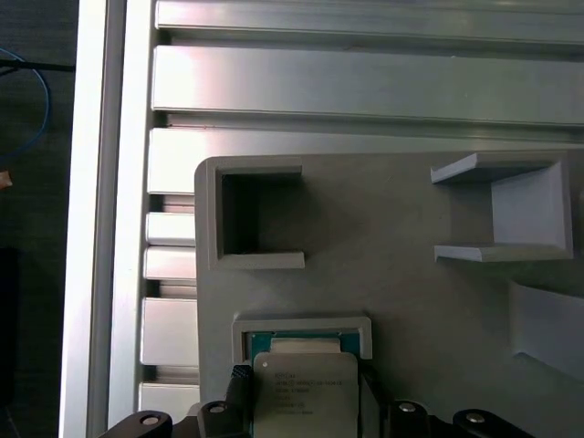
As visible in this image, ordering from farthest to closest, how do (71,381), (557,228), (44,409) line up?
(44,409)
(71,381)
(557,228)

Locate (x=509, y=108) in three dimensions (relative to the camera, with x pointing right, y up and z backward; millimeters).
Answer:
(103, 55, -170)

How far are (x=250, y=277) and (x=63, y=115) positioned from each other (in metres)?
1.119

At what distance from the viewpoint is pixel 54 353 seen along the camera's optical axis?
0.998 meters

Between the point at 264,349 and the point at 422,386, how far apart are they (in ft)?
0.249

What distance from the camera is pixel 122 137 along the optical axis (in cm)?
16.9

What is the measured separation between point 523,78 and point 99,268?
0.220 metres

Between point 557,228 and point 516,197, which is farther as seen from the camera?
point 516,197

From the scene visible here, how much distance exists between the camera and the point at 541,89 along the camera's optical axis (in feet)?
0.560

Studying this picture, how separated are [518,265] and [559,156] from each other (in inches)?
2.28

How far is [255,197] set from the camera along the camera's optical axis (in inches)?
6.39

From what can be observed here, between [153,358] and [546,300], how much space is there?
0.171 metres

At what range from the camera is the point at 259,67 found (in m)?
0.170

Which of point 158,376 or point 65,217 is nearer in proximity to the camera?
point 158,376

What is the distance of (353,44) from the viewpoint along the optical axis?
171 mm

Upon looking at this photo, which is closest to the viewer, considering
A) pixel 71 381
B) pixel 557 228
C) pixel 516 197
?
pixel 557 228

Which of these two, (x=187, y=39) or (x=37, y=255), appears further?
(x=37, y=255)

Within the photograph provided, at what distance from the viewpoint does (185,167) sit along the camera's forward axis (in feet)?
0.553

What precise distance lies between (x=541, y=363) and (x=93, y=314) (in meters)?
0.207

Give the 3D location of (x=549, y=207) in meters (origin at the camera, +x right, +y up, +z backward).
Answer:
(0.092, 0.006, -0.128)

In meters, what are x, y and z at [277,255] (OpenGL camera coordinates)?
(-0.005, -0.011, -0.125)

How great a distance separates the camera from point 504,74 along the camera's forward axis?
17.1cm

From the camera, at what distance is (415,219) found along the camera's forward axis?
16.3cm
